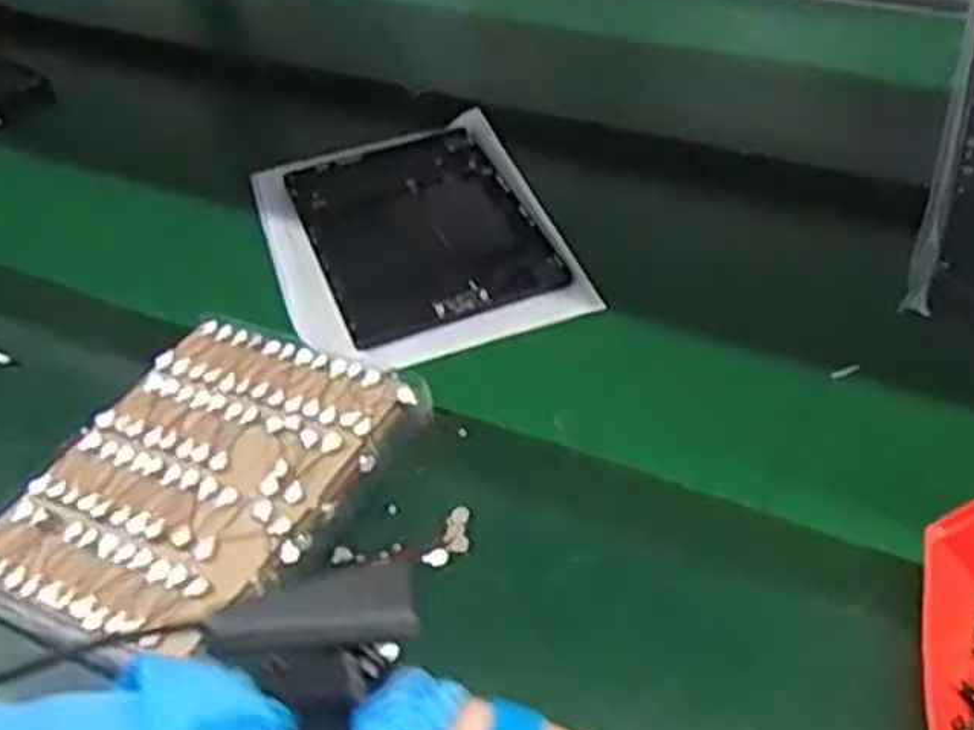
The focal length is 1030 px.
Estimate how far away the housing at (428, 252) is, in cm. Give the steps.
Edges: (324, 279), (530, 211)
True span ≈ 16.1 cm
Apparent span = √((530 - 324)² + (279 - 211)²) = 217 px
Depth = focal length × true span / apparent span = 1030 × 16.1 / 217 = 76.4 cm
